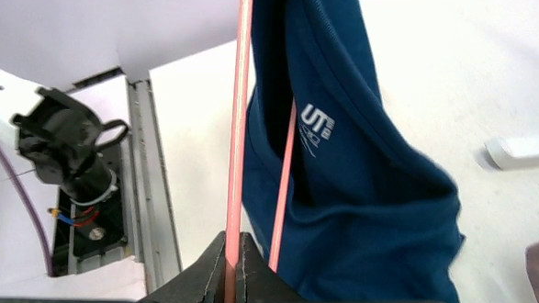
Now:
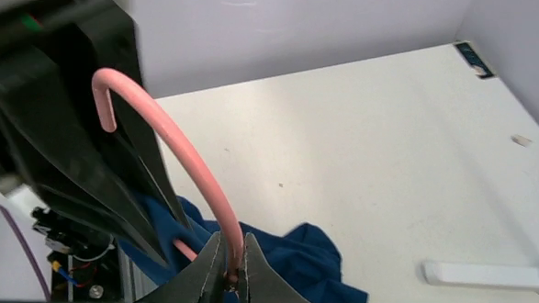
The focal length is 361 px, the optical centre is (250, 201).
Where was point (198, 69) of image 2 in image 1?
[200, 31]
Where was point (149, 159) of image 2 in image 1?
moved
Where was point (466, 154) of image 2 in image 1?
[513, 42]
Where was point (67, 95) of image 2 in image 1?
moved
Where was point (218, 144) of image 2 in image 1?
[225, 88]
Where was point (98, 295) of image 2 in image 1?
[99, 236]
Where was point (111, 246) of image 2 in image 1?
[113, 187]
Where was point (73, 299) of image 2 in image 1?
[72, 247]
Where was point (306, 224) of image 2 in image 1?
hidden
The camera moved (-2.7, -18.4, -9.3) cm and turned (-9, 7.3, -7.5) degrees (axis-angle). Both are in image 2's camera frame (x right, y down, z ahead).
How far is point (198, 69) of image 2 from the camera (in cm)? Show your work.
Same point in image 1: (200, 31)
Lens distortion: small
Without the rotation = (200, 31) rotated by (9, -7.3, 7.5) degrees = (175, -59)
Shift in y = -59 − 69 = -128 px
Pixels from centre = -59 − 201 = -260 px
Depth = (focal length × move down − pixels from centre × move ahead) / shift = (361 × (-18.4) − (-260) × (-9.3)) / (-128) = (-6642.4 − 2418) / (-128) = -9060.4 / (-128) = 70.8 cm
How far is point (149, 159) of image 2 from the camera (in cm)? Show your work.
Same point in image 1: it moved, so can't triangulate
Estimated depth ≈ 17.9 cm
